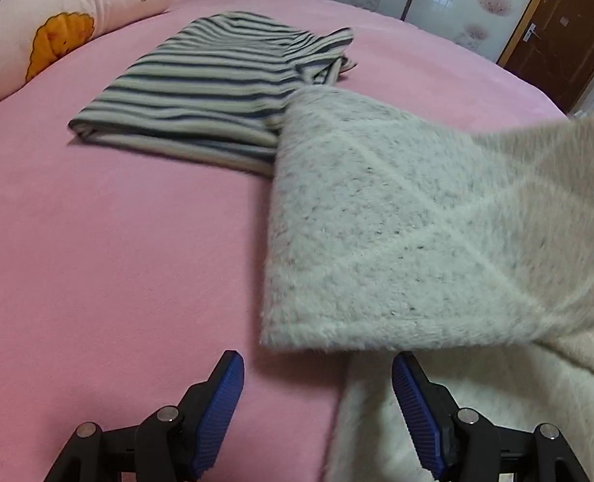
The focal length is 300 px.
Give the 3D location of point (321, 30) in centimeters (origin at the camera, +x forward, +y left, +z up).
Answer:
(51.0, -4.3, 44.9)

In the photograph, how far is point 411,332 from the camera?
9.7 cm

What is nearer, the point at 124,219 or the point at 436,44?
the point at 124,219

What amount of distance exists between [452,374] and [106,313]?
17.5cm

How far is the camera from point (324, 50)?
256 millimetres

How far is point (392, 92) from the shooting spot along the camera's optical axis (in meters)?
0.328

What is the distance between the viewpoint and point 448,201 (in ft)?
0.433

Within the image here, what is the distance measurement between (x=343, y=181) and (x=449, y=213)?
53 millimetres

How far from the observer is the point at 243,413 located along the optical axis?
10.4 cm

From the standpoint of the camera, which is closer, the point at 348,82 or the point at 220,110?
the point at 220,110

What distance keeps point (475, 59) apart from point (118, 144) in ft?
3.877

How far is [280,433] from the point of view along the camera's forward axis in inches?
3.99

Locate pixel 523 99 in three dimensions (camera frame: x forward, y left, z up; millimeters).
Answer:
(637, -673, 468)

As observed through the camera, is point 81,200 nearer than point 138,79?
Yes

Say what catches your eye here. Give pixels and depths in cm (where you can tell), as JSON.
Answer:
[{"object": "sweater", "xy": [389, 461], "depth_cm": 9.7}, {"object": "sleeve", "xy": [557, 206]}, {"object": "pink bedspread", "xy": [76, 269], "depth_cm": 12.8}]

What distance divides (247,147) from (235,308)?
0.382 ft

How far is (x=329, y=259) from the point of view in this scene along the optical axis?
0.116m

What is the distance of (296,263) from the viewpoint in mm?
118
